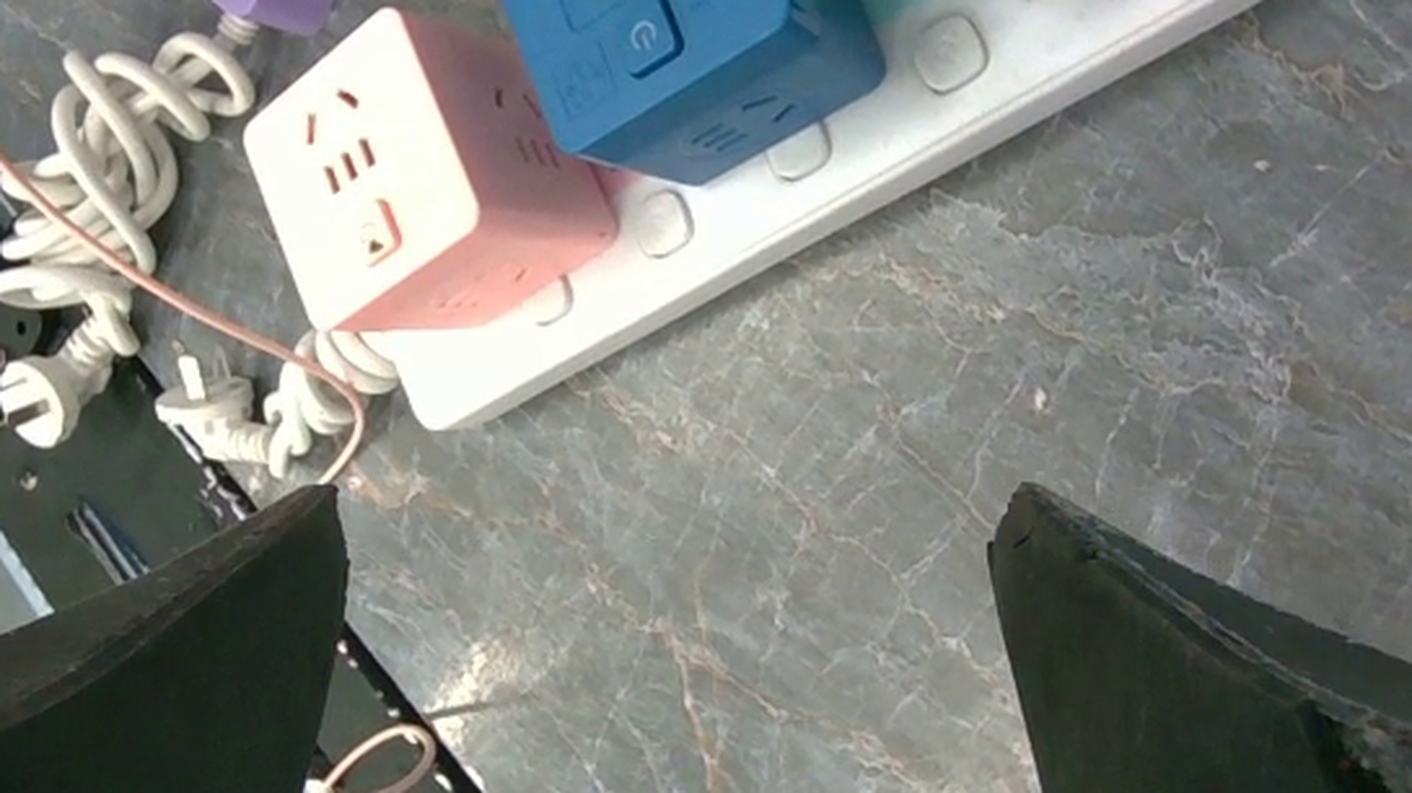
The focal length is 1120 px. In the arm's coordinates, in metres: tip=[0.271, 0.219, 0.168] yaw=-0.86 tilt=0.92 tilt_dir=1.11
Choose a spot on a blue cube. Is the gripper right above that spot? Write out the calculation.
Blue cube: pixel (690, 27)
Where the gripper would land: (956, 413)
Error right in the picture ≈ -0.032 m
Error up in the picture ≈ 0.083 m
Picture right, in the arm's axes = (cos(yaw), sin(yaw)) = (cos(-0.86), sin(-0.86)) = (0.652, -0.758)
Picture up, in the arm's axes = (-sin(yaw), cos(yaw)) = (0.758, 0.652)
Move = error right × picture right + error up × picture up = -0.032 × (0.652, -0.758) + 0.083 × (0.758, 0.652) = (0.042, 0.078) m
New position = tip + move = (0.271, 0.219) + (0.042, 0.078) = (0.313, 0.297) m
Distance to move = √(0.042² + 0.078²) = 0.089 m
Lined up (within 0.02 m)? 0.089 ≥ 0.02, so no
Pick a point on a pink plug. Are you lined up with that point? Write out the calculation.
Pink plug: pixel (439, 211)
Where the gripper would land: (956, 413)
Error right in the picture ≈ -0.096 m
Error up in the picture ≈ 0.048 m
Picture right, in the arm's axes = (cos(yaw), sin(yaw)) = (cos(-0.86), sin(-0.86)) = (0.652, -0.758)
Picture up, in the arm's axes = (-sin(yaw), cos(yaw)) = (0.758, 0.652)
Move = error right × picture right + error up × picture up = -0.096 × (0.652, -0.758) + 0.048 × (0.758, 0.652) = (-0.026, 0.104) m
New position = tip + move = (0.271, 0.219) + (-0.026, 0.104) = (0.245, 0.323) m
Distance to move = √((-0.026)² + 0.104²) = 0.107 m
Lined up (within 0.02 m)? 0.107 ≥ 0.02, so no
